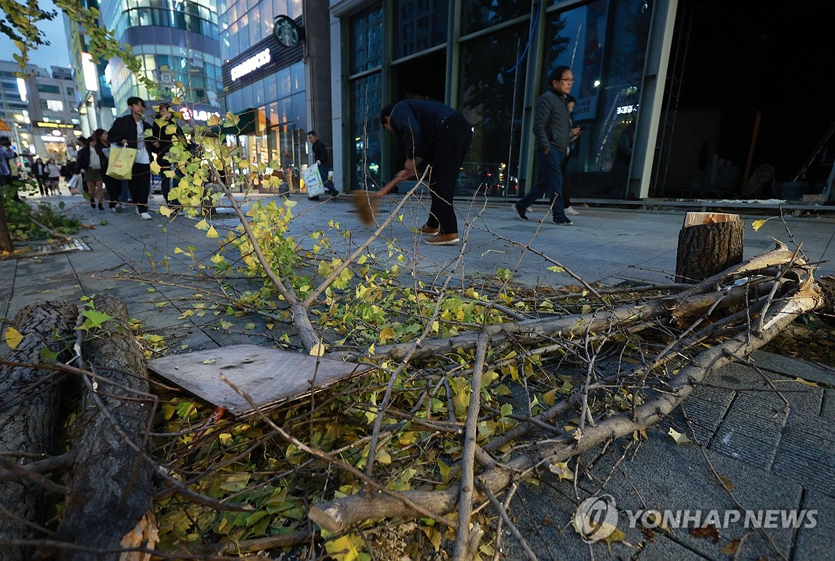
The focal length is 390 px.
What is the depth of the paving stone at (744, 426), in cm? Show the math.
Edges: (769, 392), (742, 462)
Real size ≈ 25.9 cm
Size in pixels = √((769 - 742)² + (462 - 392)²) = 75 px
Distance from the camera = focal length × real size / size in pixels = 390 × 25.9 / 75 = 134.7 cm
